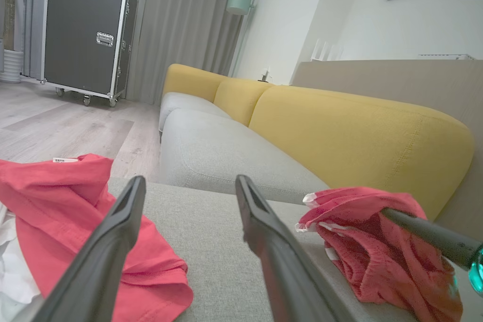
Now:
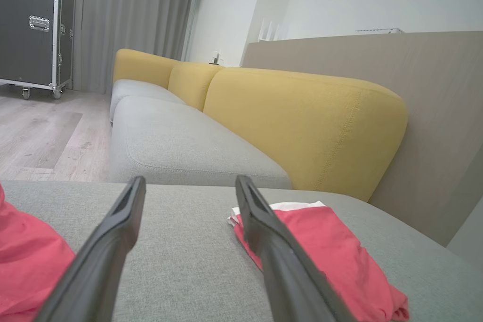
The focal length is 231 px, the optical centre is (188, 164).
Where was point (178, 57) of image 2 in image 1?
[226, 73]
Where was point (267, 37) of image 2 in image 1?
[320, 57]
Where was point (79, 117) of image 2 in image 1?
[131, 125]
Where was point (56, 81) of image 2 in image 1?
[114, 91]
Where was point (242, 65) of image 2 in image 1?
[292, 83]
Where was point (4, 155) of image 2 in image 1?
[68, 153]
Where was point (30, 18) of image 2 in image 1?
[98, 34]
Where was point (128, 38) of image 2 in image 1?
[179, 54]
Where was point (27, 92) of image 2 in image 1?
[87, 99]
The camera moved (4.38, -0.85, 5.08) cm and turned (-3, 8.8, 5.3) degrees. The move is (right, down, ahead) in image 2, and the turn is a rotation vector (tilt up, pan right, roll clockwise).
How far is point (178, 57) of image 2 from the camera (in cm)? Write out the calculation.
Match in image 1: (226, 73)
Lens distortion: small
With the camera's turn undone = (226, 73) rotated by (3, -8.8, -5.3) degrees = (181, 58)
Shift in x = 181 − 178 = 3 px, too small to triangulate
Estimated depth ≈ 341.7 cm
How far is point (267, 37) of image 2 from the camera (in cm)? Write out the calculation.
Match in image 1: (320, 57)
Lens distortion: small
With the camera's turn undone = (320, 57) rotated by (3, -8.8, -5.3) degrees = (269, 40)
Shift in y = 40 − 37 = 3 px, too small to triangulate
Estimated depth ≈ 177.3 cm
